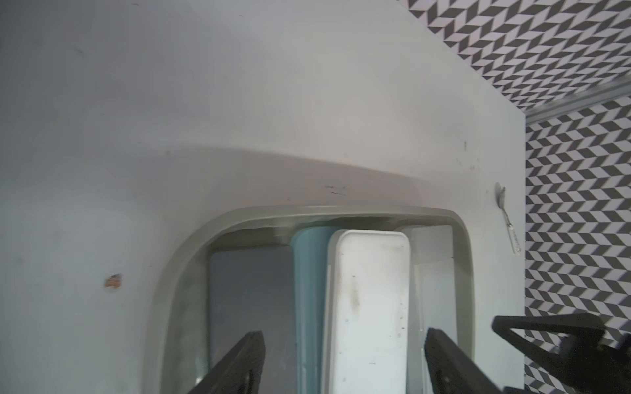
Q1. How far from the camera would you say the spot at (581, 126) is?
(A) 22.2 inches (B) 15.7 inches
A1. (A) 22.2 inches

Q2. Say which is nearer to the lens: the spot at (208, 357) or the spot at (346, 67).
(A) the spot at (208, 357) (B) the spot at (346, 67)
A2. (A) the spot at (208, 357)

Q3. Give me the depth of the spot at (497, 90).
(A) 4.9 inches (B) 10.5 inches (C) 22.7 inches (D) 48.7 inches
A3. (C) 22.7 inches

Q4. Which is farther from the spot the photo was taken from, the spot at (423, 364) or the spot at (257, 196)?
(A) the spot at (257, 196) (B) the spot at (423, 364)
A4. (B) the spot at (423, 364)

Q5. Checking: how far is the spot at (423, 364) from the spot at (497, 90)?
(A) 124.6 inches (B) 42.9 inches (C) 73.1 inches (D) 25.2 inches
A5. (D) 25.2 inches

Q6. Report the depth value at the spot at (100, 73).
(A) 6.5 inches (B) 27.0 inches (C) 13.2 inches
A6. (A) 6.5 inches

